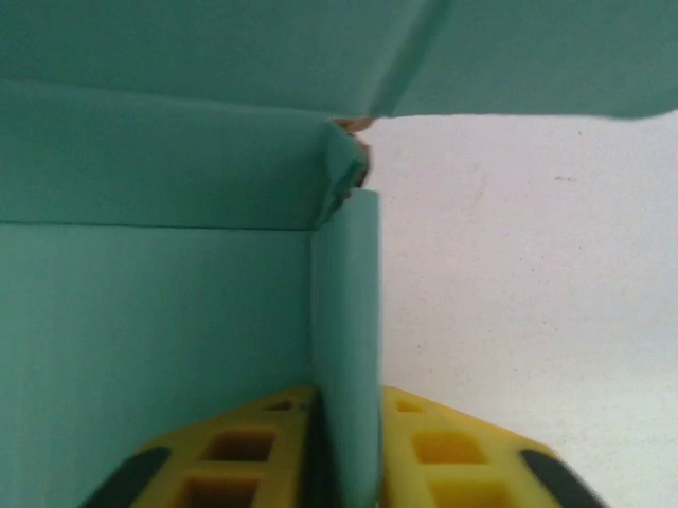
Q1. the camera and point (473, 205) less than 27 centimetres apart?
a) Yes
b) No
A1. a)

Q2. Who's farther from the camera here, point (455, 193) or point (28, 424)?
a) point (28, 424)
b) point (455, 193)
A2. b)

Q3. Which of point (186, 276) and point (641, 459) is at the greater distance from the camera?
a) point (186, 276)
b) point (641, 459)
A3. b)

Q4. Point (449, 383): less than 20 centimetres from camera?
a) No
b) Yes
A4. b)

